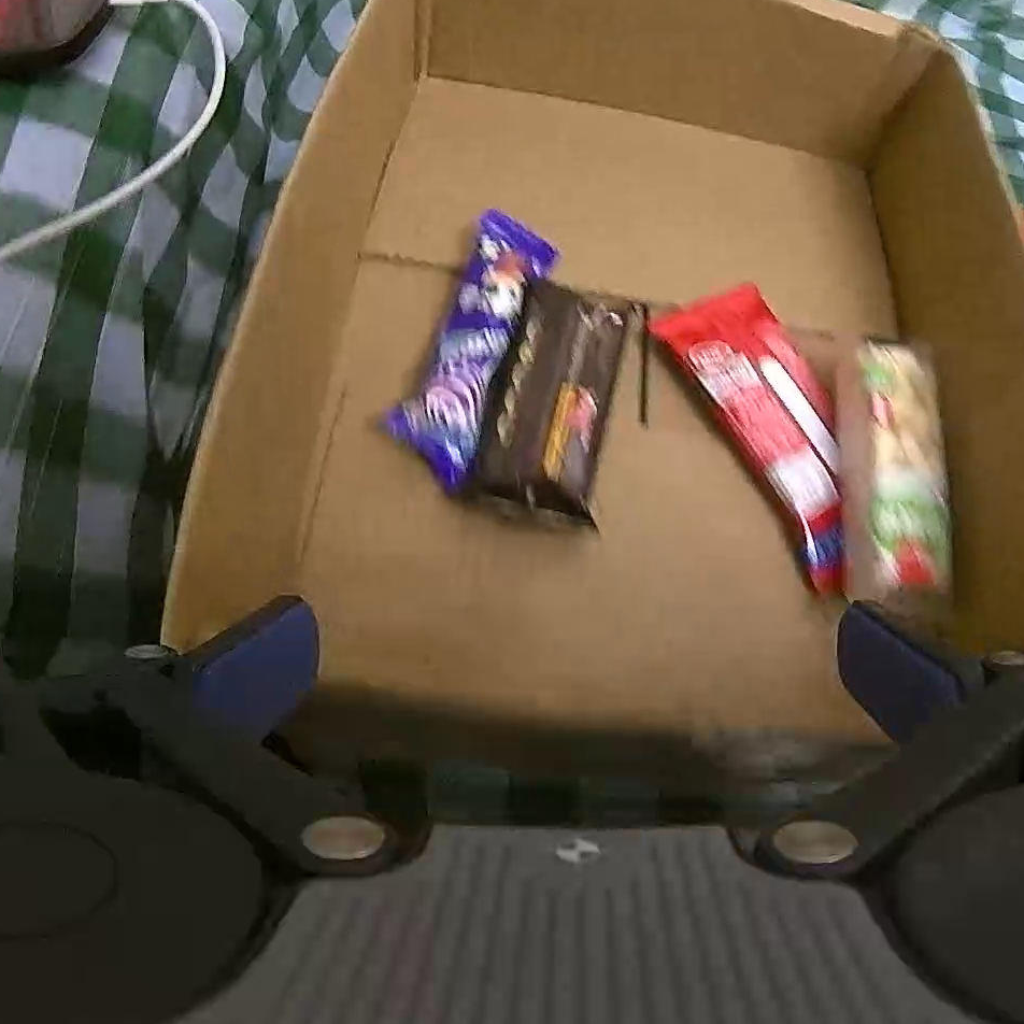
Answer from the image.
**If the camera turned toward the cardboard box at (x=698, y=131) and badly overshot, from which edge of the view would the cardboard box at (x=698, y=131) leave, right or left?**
left

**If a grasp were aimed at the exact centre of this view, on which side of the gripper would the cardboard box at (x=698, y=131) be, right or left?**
right

